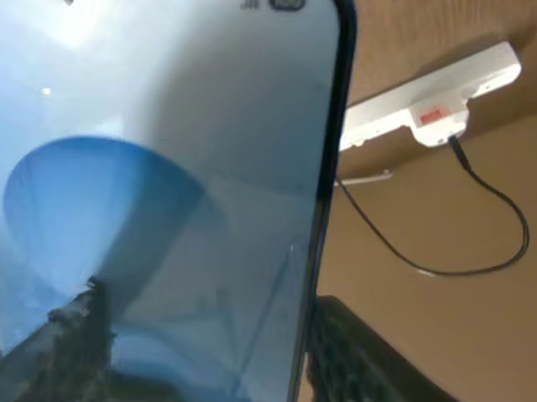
> Imagine walking toward the camera from a point far beyond both objects along its line of sight. Which would you reach second, the white adapter or the phone? Return JSON.
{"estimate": "the phone"}
> If the photo were cut vertically halfway between the phone and the white adapter, would the phone be on the left or right piece? Return JSON.
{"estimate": "left"}
> A vertical line sweeps across the photo from right to left. Which does it reach last, the white adapter or the phone? Return JSON.
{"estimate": "the phone"}
> With +z pointing forward from the camera, does the phone have the greater z coordinate compared with the white adapter? Return JSON.
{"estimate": "no"}
